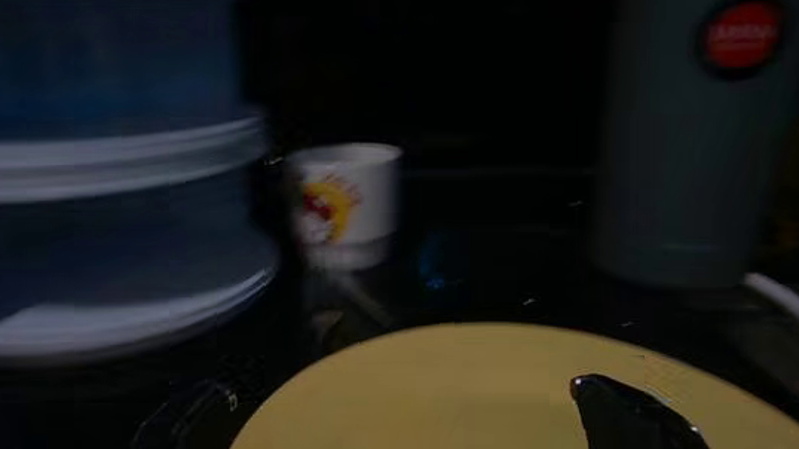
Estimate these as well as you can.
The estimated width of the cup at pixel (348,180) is 69 mm.
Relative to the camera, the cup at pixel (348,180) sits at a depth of 405 mm.
